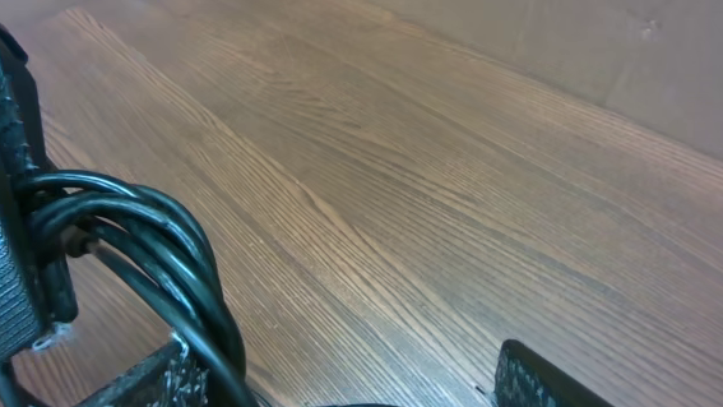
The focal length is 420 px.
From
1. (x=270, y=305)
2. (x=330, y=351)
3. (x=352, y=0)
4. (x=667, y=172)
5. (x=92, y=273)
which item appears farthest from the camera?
(x=352, y=0)

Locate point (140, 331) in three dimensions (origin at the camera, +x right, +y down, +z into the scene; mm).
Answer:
(-211, 122, 390)

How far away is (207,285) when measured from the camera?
3.62 inches

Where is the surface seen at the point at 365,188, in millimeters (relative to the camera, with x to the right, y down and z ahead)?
(4, -18, 492)

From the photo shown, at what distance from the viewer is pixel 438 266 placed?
42.5 centimetres

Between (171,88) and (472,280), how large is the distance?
1.690 ft

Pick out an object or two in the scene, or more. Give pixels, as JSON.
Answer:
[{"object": "cables", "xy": [176, 254]}]

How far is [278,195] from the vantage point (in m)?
0.488

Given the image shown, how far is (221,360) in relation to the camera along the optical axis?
8.7 cm

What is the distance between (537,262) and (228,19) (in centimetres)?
65.6

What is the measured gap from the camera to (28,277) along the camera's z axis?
0.096 meters

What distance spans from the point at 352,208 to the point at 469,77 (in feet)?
0.977

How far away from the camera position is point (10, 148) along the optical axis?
107 millimetres

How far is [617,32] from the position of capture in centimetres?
51.1

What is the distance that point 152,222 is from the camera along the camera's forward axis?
9.8 cm

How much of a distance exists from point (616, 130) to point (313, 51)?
18.02 inches

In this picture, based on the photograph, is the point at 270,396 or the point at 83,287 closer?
the point at 270,396

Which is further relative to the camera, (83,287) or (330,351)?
(83,287)
